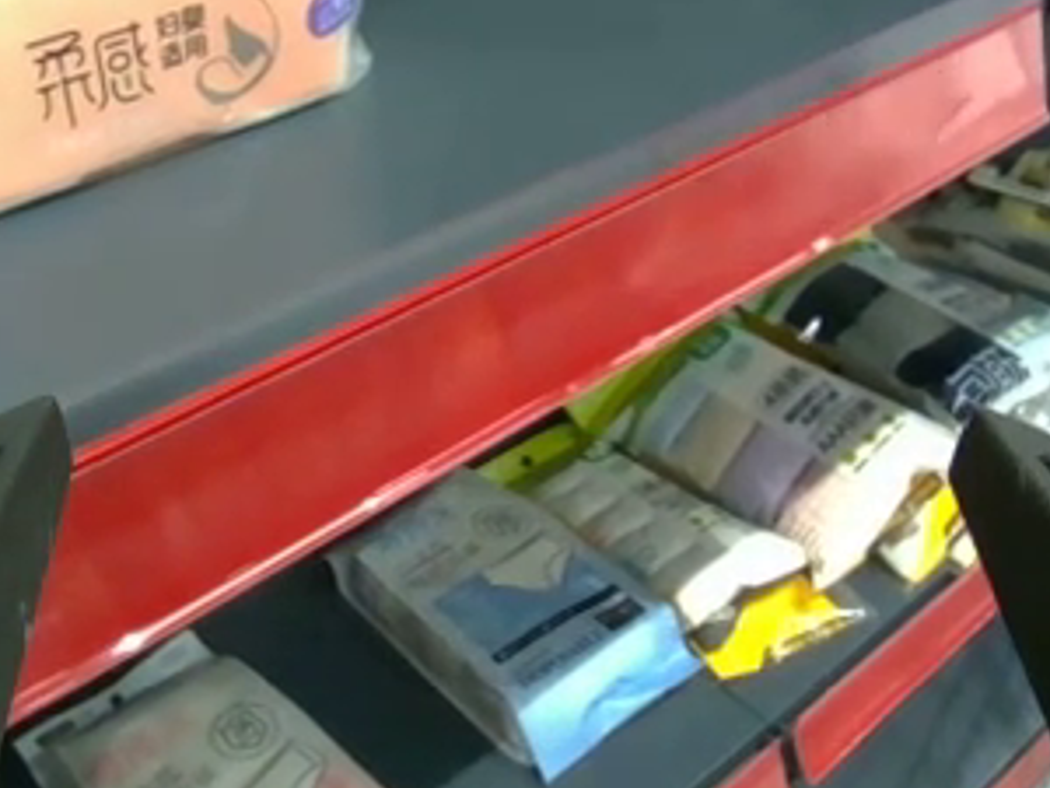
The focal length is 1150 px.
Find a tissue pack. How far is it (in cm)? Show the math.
Pixel: (509, 611)
Endpoints: (440, 689), (586, 542)
Span in the image = √((586 - 440)² + (689 - 542)²) = 207 px
True span ≈ 12.8 cm
Depth = focal length · true span / span in the image = 1150 · 12.8 / 207 = 71.1 cm
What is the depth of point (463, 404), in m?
0.266
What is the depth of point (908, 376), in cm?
75.5
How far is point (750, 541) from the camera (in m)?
0.715
